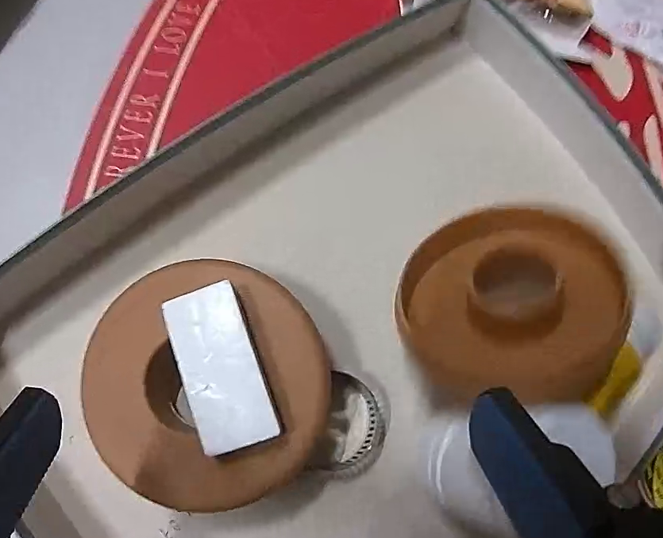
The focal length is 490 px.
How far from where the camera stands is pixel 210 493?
0.443 ft

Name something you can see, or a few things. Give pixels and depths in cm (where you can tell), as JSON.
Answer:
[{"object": "shallow white tray", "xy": [356, 157], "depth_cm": 20.3}, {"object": "flat brown ring", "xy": [126, 451]}, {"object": "white block", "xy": [221, 367], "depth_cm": 13.6}, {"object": "brown spool", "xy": [515, 304]}, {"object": "metal ring", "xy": [360, 423]}]

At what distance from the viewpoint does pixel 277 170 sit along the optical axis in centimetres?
19.6

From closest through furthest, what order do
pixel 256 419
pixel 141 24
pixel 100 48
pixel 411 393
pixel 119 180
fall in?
pixel 256 419 → pixel 119 180 → pixel 411 393 → pixel 141 24 → pixel 100 48

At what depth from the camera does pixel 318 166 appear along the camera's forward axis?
199 mm

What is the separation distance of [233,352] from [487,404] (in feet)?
0.237

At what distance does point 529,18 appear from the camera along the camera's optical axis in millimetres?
245

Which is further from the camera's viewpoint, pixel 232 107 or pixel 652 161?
pixel 652 161

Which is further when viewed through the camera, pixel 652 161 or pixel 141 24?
pixel 652 161

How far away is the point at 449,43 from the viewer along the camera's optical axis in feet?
0.754

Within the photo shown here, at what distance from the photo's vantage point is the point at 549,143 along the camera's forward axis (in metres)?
0.225

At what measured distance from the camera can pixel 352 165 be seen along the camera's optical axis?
0.202 m

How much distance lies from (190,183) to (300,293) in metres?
0.061

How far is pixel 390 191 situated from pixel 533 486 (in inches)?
5.56

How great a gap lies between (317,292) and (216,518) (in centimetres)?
9.2

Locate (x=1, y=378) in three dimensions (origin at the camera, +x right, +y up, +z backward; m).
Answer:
(-0.126, -0.044, -0.155)

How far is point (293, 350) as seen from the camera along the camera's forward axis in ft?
0.487

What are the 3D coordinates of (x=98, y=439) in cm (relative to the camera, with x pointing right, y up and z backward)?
(-7.4, -5.7, -13.9)
